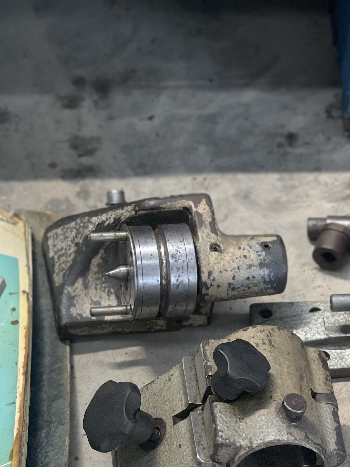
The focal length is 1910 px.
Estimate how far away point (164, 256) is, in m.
1.284
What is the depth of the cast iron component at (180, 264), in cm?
131.8
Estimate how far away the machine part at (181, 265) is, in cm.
131.8
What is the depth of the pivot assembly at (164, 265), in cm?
131.8
